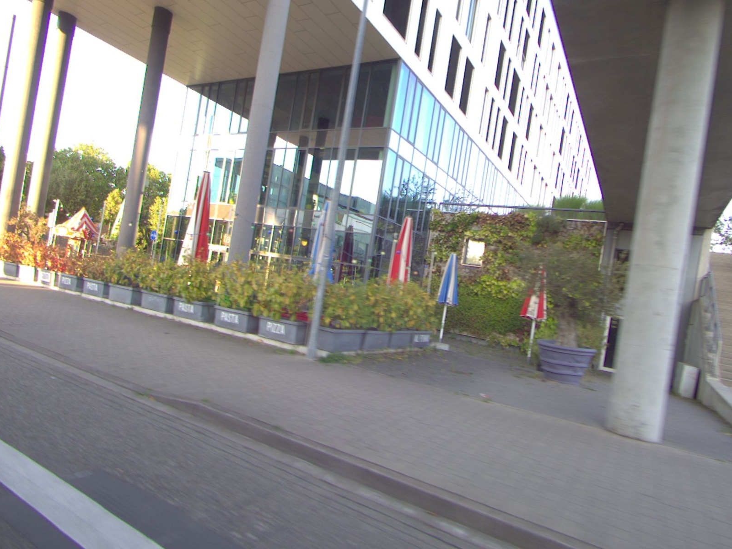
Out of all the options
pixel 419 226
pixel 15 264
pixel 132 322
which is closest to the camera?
pixel 132 322

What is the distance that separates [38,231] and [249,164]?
10.7 metres

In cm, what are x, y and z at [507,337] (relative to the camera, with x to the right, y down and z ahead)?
(631, 270, 1994)

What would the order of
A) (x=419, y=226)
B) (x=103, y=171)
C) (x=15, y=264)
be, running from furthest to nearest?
(x=103, y=171) > (x=419, y=226) > (x=15, y=264)

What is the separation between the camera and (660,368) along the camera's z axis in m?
5.37

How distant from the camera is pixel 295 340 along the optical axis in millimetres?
8434

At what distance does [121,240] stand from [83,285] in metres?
5.19

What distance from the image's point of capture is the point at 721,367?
11.6m

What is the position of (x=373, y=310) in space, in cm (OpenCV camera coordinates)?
(15, 70, 903)

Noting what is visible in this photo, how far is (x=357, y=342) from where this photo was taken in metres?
8.83

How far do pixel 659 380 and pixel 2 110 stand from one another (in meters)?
29.7

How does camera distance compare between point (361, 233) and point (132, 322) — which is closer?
point (132, 322)

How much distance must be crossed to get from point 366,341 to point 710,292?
1538cm

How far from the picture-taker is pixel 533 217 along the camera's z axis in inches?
774

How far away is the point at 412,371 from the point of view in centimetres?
836

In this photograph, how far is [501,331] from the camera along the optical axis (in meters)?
19.9

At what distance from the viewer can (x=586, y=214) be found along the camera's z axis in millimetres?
22124

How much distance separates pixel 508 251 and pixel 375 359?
1318 cm

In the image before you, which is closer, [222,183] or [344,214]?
[344,214]

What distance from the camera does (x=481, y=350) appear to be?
1833 centimetres

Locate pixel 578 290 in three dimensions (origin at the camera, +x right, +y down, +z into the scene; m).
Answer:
(4.61, 0.34, 9.64)

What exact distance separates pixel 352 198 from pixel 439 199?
5956mm

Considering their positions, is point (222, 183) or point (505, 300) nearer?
point (505, 300)
